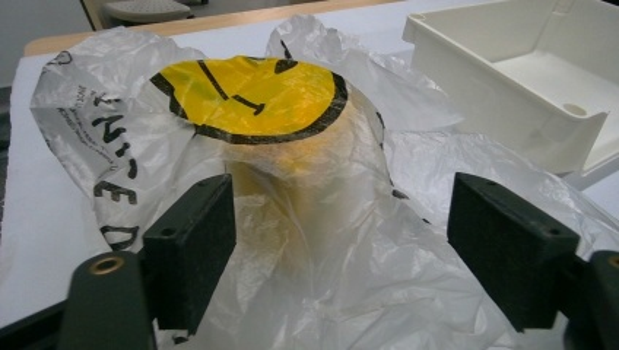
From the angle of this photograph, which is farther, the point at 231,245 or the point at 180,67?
the point at 180,67

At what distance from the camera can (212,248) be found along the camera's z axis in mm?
78

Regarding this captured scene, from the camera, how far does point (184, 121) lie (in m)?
0.144

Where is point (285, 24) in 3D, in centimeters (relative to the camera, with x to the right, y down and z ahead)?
(-1.6, -10.1, 21.0)

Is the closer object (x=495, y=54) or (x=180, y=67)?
(x=180, y=67)

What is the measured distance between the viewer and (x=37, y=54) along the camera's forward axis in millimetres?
403

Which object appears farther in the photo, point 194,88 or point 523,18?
point 523,18

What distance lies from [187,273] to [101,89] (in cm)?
16.6

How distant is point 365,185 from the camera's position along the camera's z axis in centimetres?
11.9

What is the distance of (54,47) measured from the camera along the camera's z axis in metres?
0.416

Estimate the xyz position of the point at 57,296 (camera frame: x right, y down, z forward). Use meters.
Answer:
(-0.153, 0.074, 0.190)

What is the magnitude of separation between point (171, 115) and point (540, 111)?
0.844 ft

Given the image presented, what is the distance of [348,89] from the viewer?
14.5cm

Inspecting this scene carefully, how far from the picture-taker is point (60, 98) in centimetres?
16.3

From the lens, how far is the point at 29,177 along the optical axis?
0.822 ft

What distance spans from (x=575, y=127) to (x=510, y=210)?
0.687 feet

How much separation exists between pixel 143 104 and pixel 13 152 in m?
0.211

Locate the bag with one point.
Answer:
(351,241)
